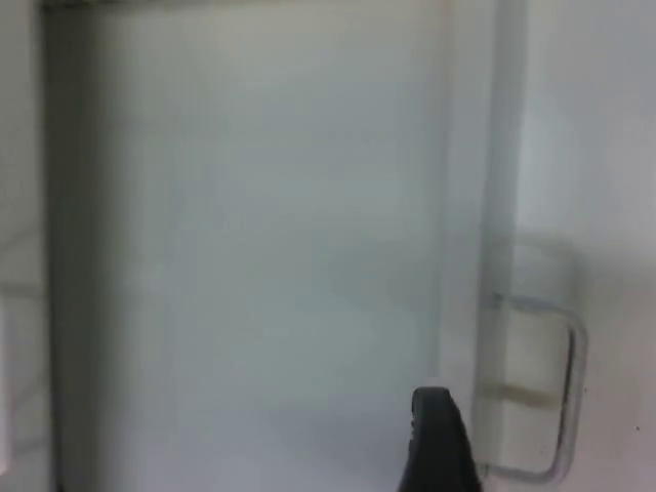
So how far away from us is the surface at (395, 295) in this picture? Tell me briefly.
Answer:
Roughly 0.264 m.
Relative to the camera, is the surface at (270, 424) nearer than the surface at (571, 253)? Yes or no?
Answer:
No.
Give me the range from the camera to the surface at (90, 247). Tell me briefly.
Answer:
Approximately 0.352 m.
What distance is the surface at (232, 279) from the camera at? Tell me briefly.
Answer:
About 0.315 m from the camera.
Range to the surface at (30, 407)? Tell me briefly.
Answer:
0.256 m.
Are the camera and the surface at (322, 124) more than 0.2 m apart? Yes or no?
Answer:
Yes.
